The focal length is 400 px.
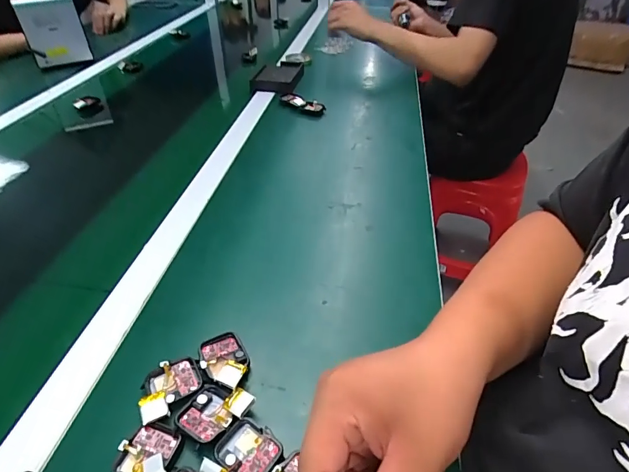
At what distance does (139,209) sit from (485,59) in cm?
93.1

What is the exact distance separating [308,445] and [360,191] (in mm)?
397

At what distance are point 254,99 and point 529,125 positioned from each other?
2.384 ft

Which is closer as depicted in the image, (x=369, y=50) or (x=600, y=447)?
(x=600, y=447)

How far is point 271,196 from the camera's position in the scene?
560 mm

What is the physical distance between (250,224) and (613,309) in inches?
15.24

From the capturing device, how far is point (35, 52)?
96.3 centimetres

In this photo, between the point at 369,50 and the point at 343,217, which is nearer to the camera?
the point at 343,217

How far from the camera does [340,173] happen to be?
60.6cm

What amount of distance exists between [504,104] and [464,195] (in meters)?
0.30

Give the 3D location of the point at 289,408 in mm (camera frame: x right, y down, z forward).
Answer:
(-20, 140, 329)

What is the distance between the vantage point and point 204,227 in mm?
504

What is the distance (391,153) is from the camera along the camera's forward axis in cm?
64.2

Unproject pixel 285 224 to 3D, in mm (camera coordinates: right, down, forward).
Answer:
(-37, -15, 516)

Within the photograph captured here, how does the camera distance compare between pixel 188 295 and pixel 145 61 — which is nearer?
pixel 188 295

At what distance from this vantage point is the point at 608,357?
0.22 metres

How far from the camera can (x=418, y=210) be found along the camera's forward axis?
20.45 inches

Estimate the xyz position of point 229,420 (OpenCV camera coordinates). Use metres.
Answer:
(-0.065, 0.140, 0.307)

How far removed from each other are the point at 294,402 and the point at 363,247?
215mm

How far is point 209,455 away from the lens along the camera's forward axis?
0.29 metres

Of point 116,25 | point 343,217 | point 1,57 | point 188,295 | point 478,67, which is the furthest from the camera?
point 116,25

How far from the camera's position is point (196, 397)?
324 mm

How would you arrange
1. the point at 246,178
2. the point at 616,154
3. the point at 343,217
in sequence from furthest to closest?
the point at 246,178 → the point at 343,217 → the point at 616,154
